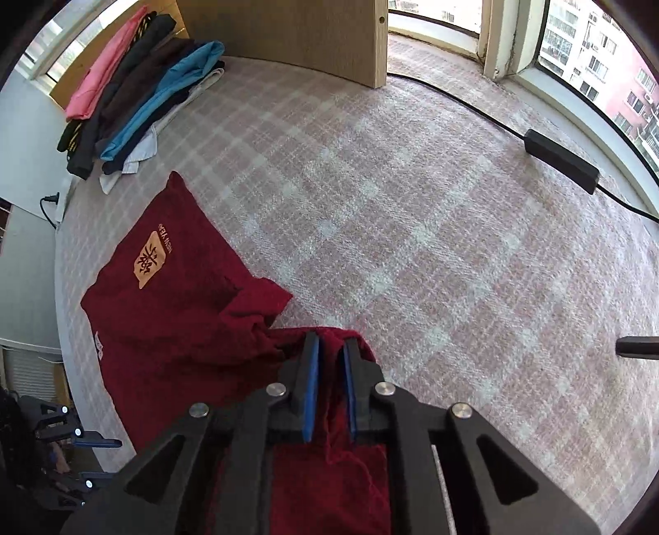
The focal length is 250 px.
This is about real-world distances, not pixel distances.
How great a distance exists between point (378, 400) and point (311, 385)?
0.023 m

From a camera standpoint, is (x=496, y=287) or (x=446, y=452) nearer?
(x=446, y=452)

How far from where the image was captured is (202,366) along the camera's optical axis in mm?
141

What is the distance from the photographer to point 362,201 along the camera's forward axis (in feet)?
0.487

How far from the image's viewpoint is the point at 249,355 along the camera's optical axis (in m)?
0.132

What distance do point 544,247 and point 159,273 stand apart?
274mm

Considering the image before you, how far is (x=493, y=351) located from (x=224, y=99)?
34.5 cm

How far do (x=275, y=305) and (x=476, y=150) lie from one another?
6.60 inches

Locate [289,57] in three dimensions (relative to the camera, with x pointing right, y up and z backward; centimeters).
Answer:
(-4.7, 25.4, -21.5)

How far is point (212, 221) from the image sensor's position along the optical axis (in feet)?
0.575

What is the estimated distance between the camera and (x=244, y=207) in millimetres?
170

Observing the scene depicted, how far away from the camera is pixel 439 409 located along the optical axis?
0.233 ft

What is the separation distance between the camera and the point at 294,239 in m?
0.153

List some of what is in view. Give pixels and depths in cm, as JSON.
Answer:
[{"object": "red garment", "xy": [177, 329], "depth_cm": 15.1}]

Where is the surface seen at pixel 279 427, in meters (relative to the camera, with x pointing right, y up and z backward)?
(-0.014, -0.045, -0.064)

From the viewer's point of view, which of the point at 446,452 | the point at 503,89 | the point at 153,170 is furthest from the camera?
the point at 153,170

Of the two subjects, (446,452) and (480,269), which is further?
(480,269)

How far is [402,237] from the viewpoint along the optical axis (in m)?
0.137
